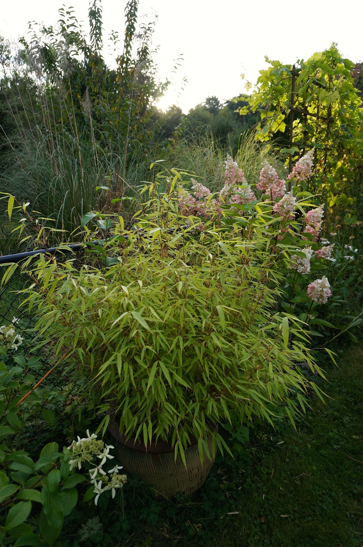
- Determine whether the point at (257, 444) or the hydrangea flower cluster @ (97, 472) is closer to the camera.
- the hydrangea flower cluster @ (97, 472)
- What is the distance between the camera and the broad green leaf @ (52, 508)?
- approx. 1.07 metres
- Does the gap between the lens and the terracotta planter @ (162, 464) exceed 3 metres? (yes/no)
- no
